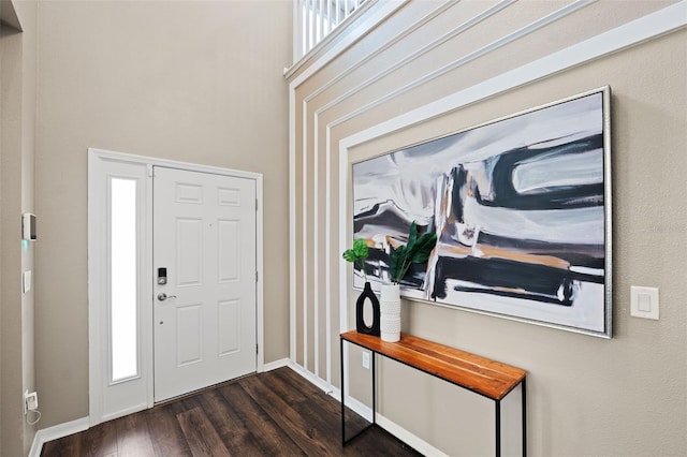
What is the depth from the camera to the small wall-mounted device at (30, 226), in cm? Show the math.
Edge pixels: (29, 213), (29, 241)
Actual size across the line of sight ≈ 16.0 cm
Apparent size = 241 - 213 = 28 px
Focal length ≈ 310 px
Depth = focal length * actual size / apparent size = 310 * 16.0 / 28 = 177.1 cm
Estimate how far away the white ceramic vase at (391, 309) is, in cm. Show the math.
Edge pixels: (389, 283), (390, 342)
Actual size across the line of sight ≈ 36.7 cm
Apparent size = sqrt((390 - 389)^2 + (342 - 283)^2) = 59 px
Depth = focal length * actual size / apparent size = 310 * 36.7 / 59 = 192.8 cm
